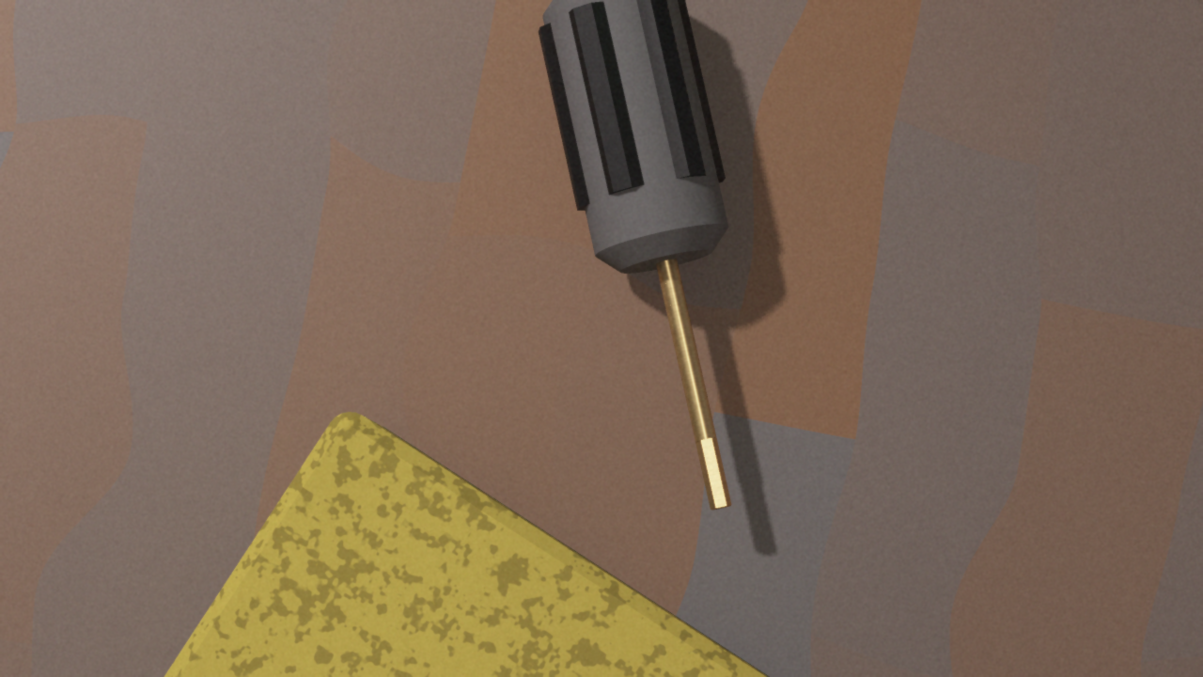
Depth reading at the point at (x=574, y=653)? Answer in a sentence.
It's 0.310 meters away.
What's the distance from my viewpoint to the screwdriver near (x=643, y=161)? Answer in a sentence.
That's 0.328 meters.
In this image, is the point at (x=786, y=453) over 0.2 meters away from the camera?
Yes
what depth is the point at (x=898, y=390) at
Tell me briefly.
Somewhere near 0.344 meters.
Need depth of the point at (x=1039, y=336) from the camera. Answer in a sentence.
It's 0.345 meters away.
